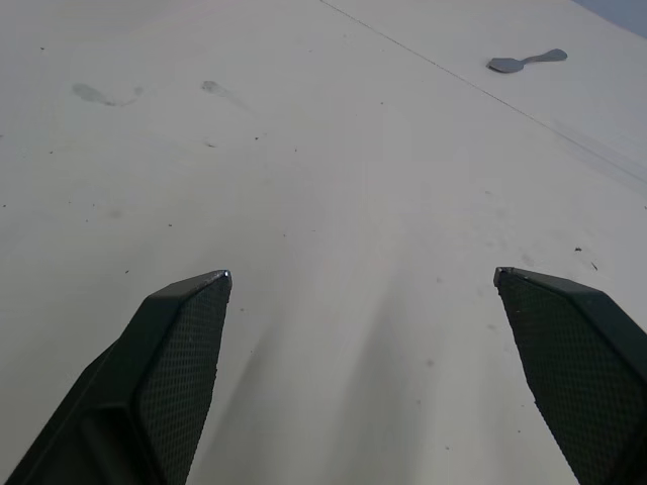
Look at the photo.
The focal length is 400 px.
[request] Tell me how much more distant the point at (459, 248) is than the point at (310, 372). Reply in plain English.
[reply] By about 2.2 in.
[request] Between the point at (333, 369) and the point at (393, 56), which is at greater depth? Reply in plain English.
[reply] The more distant is the point at (393, 56).
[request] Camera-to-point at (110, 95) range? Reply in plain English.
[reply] Depth: 6.9 in.
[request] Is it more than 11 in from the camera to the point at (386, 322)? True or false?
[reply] false
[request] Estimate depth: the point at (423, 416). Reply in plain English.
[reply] That's 5.3 in.
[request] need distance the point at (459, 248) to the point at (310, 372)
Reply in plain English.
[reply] approx 3.9 in
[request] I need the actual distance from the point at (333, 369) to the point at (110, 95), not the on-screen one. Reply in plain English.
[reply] 6.0 in
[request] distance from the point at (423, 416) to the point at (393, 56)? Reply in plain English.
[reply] About 9.6 in apart.
